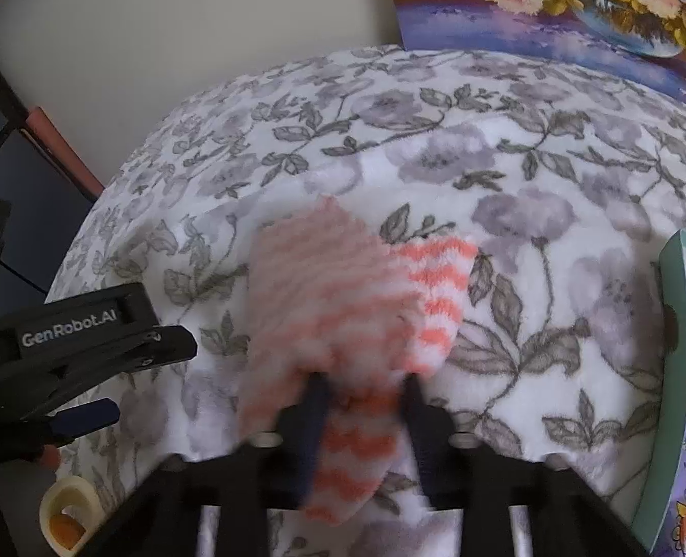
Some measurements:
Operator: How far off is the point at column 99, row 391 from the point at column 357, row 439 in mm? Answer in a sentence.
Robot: The actual distance between the point at column 357, row 439 and the point at column 99, row 391 is close to 252 mm.
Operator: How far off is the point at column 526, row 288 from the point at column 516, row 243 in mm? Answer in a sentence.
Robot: The actual distance between the point at column 516, row 243 and the point at column 526, row 288 is close to 29 mm.
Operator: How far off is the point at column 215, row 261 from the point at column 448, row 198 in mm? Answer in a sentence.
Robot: The actual distance between the point at column 448, row 198 and the point at column 215, row 261 is close to 173 mm.
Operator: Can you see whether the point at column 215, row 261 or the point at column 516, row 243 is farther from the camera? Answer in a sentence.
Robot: Between the point at column 215, row 261 and the point at column 516, row 243, the greater distance from the camera belongs to the point at column 215, row 261.
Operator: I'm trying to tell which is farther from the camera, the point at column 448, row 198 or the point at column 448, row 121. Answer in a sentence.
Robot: Comparing the point at column 448, row 198 with the point at column 448, row 121, the object at greater depth is the point at column 448, row 121.
